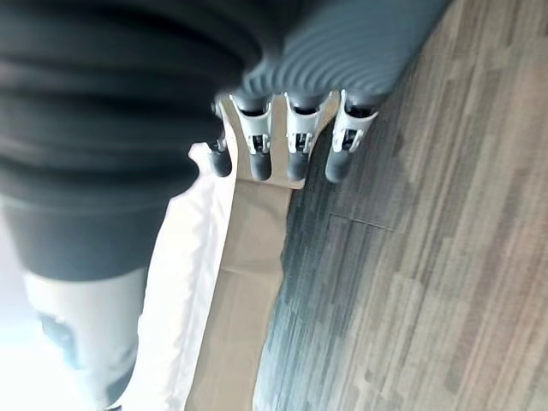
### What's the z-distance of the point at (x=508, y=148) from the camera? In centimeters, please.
The depth is 53.3 cm.

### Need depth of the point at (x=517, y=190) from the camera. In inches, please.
Somewhere near 20.3 in.

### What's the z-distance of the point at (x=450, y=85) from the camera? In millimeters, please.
Around 635 mm.

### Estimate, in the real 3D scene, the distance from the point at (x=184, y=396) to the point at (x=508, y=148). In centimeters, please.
That's roughly 85.3 cm.

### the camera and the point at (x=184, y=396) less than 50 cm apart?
No.

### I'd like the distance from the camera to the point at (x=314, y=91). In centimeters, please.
8.0 cm, roughly.

